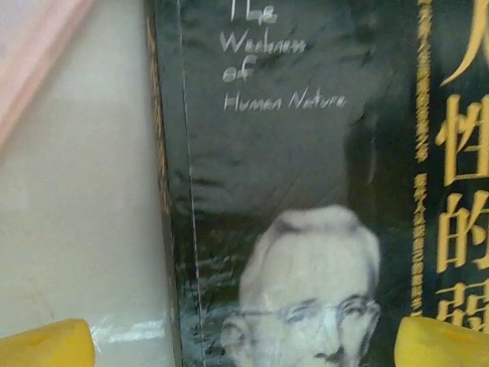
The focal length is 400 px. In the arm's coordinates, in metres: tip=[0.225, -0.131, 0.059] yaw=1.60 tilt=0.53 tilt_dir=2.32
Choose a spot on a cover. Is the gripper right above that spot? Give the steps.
Cover: at (348, 96)
Going straight down, the gripper lands at: (201, 292)
Gap right in the picture ≈ 0.050 m
Gap up in the picture ≈ 0.061 m
Picture right, in the arm's axes = (cos(yaw), sin(yaw)) = (cos(1.60), sin(1.60)) = (-0.029, 1.000)
Picture up, in the arm's axes = (-sin(yaw), cos(yaw)) = (-1.000, -0.029)
Move = gap right × picture right + gap up × picture up = 0.050 × (-0.029, 1.000) + 0.061 × (-1.000, -0.029) = (-0.062, 0.048) m
New position = tip + move = (0.225, -0.131) + (-0.062, 0.048) = (0.163, -0.083) m
Distance to move = √((-0.062)² + 0.048²) = 0.078 m
Lined up (within 0.02 m)? 0.078 ≥ 0.02, so no
